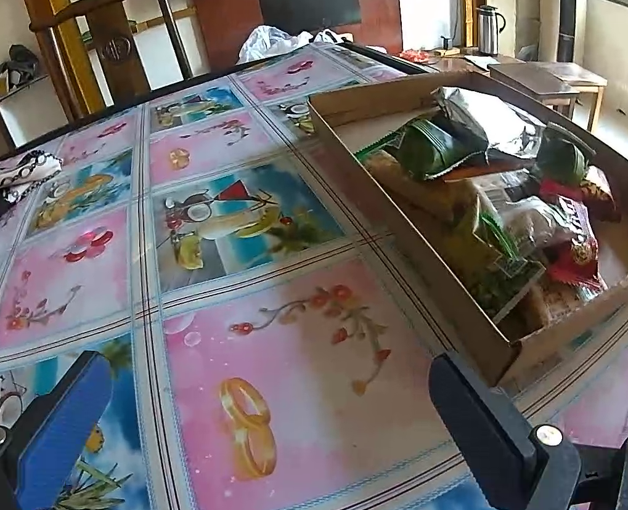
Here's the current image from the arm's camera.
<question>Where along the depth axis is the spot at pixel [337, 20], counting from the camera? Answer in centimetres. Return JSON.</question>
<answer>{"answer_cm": 159.9}</answer>
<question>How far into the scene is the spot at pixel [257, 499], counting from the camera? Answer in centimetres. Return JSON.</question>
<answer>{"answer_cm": 13.7}</answer>
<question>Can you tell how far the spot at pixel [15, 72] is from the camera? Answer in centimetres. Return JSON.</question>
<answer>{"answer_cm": 98.1}</answer>
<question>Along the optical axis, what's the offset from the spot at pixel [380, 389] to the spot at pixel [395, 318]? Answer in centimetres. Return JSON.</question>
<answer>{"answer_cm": 3.0}</answer>
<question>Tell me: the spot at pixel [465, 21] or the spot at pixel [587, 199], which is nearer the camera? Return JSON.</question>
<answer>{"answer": "spot at pixel [587, 199]"}</answer>
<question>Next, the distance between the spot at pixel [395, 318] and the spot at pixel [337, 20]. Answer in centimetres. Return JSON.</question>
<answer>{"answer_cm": 182.7}</answer>
